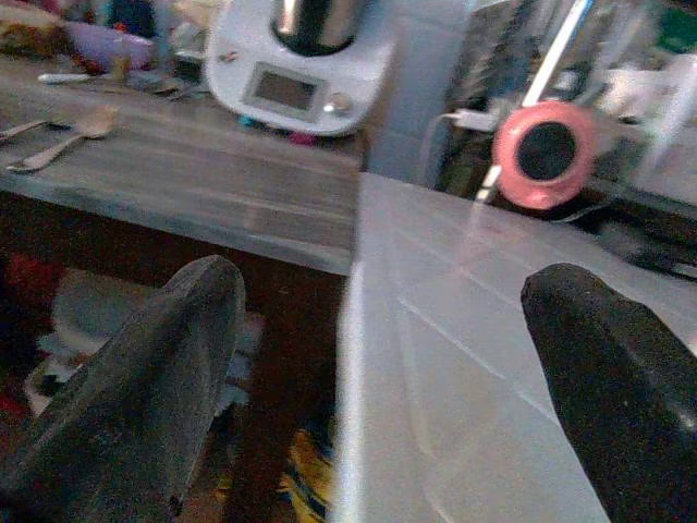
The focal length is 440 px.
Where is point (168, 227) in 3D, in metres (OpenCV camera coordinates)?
(-0.140, -0.024, 0.345)

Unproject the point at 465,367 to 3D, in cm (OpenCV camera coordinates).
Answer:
(6.5, 6.1, 24.5)

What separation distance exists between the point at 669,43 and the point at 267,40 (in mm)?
758

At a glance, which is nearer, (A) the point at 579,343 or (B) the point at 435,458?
(A) the point at 579,343

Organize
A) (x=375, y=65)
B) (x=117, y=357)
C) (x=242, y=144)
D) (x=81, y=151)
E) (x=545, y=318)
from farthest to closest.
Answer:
(x=375, y=65), (x=242, y=144), (x=81, y=151), (x=545, y=318), (x=117, y=357)

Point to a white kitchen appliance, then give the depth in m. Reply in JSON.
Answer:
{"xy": [298, 65], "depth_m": 0.697}

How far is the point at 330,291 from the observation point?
0.370 m

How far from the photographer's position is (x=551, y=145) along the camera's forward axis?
0.608 metres

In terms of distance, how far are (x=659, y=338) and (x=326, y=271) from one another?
29.5 cm

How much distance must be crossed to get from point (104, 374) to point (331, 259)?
0.942ft

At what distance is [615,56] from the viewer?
0.815 metres

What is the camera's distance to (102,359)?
63mm

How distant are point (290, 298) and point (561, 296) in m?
0.306

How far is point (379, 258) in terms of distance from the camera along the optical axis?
359 mm

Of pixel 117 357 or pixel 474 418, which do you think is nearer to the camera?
pixel 117 357

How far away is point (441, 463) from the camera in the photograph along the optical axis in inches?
6.95

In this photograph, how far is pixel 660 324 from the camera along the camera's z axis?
73 millimetres

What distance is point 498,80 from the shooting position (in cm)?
80.4
